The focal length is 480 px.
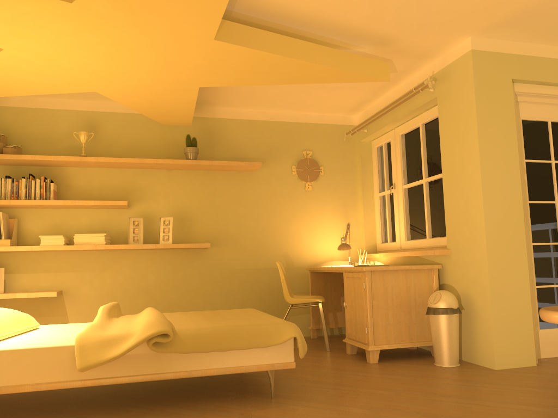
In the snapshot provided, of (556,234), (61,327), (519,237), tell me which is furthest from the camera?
(556,234)

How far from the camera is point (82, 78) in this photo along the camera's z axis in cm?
353

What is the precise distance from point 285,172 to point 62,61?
8.34ft

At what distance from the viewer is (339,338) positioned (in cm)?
487

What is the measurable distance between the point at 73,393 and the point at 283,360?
4.46ft

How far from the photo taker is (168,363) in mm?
2568

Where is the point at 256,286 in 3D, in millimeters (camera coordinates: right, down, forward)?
(-232, 797, 4958)

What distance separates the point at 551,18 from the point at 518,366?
242 cm

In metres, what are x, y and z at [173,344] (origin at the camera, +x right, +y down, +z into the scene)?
(-0.55, 0.71, 2.52)

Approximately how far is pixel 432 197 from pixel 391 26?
1598 mm

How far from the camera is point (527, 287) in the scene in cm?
346

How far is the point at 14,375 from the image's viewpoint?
7.78 feet

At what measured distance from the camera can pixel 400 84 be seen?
451 centimetres

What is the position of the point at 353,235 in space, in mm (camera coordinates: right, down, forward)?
(824, 290, 5312)

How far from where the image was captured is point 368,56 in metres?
3.89

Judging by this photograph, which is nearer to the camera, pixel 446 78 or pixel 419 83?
pixel 446 78

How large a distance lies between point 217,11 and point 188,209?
253 centimetres

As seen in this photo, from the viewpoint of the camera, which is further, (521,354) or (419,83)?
(419,83)

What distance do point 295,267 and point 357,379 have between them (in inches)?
79.7

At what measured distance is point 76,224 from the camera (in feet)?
15.0

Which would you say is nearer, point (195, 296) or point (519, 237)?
point (519, 237)

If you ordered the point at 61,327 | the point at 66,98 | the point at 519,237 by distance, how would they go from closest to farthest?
the point at 61,327 < the point at 519,237 < the point at 66,98

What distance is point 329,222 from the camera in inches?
207
